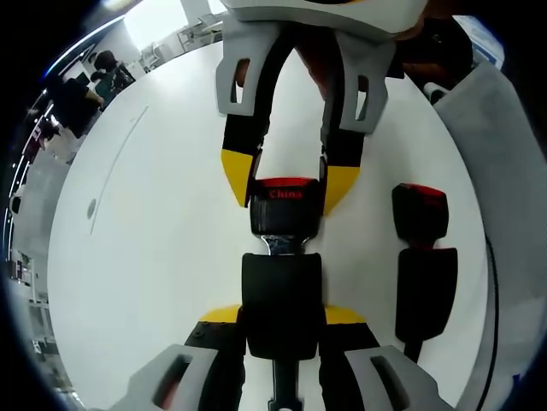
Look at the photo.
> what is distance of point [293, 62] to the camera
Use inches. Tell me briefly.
Depth: 8.9 inches.
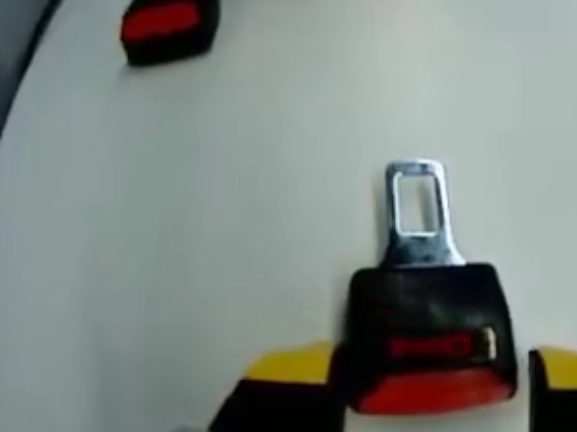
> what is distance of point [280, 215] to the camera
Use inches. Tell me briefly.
Depth: 6.3 inches.
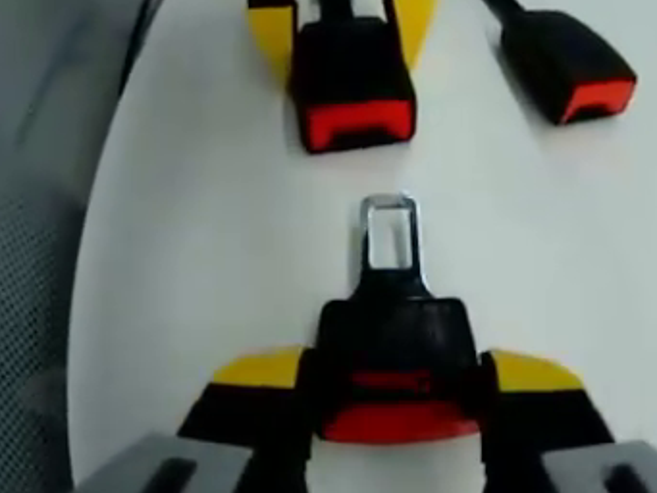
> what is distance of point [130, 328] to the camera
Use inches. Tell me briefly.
Depth: 6.0 inches.
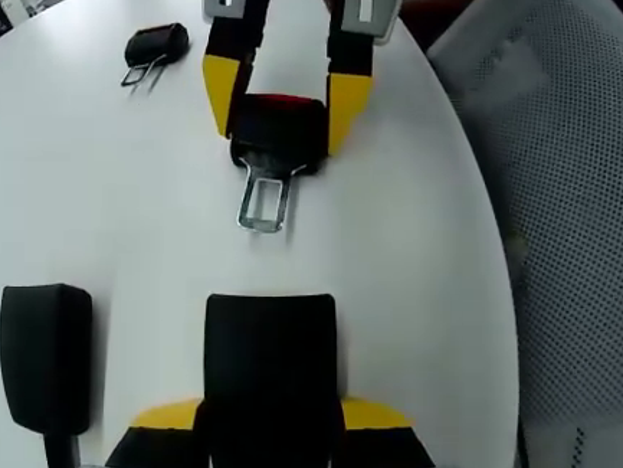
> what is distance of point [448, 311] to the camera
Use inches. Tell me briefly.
Depth: 5.7 inches.
